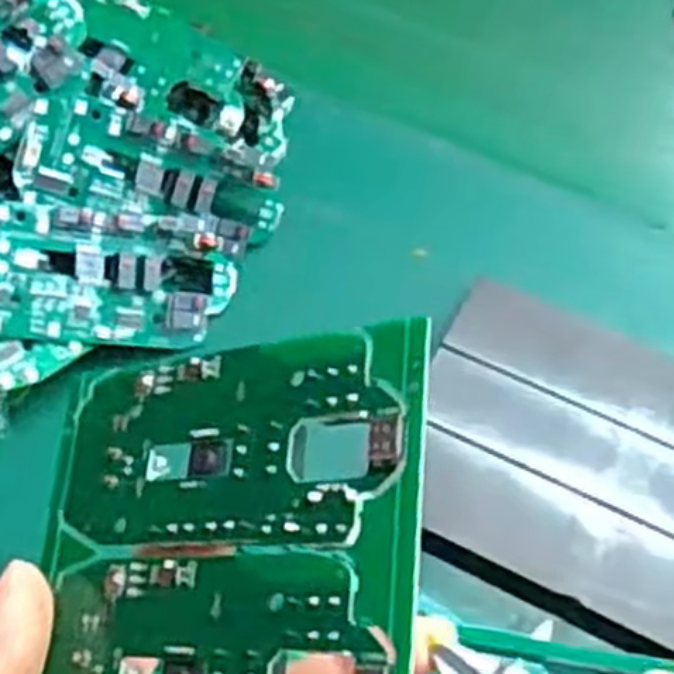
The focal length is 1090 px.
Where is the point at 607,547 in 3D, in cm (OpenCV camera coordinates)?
(8.5, 6.6, 34.4)

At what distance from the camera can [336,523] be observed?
223 mm

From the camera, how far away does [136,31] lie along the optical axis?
15.82 inches

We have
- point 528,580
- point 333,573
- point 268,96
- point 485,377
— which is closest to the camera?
point 333,573

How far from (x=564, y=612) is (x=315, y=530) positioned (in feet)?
0.468

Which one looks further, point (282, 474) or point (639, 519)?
point (639, 519)

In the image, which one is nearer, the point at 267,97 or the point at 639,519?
the point at 639,519

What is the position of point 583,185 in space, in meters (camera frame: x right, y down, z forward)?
(0.100, -0.062, 0.443)

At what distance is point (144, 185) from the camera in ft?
1.247

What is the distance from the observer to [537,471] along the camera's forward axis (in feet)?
1.172

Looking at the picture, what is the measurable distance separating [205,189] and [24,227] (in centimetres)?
6.6

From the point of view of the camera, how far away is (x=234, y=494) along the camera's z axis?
0.788 ft

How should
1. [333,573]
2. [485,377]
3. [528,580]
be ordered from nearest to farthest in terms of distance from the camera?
[333,573], [528,580], [485,377]

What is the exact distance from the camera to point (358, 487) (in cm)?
22.2

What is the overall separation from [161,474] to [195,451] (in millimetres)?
11

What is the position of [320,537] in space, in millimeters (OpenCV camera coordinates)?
(-3, 41, 224)

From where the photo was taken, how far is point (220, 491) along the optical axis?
244 millimetres

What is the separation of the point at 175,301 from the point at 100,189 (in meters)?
0.046

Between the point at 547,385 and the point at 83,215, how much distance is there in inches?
6.67

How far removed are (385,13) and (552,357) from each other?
21.9 centimetres

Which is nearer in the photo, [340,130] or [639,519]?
[639,519]

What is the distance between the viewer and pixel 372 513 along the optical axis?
219 mm

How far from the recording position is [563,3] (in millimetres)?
507
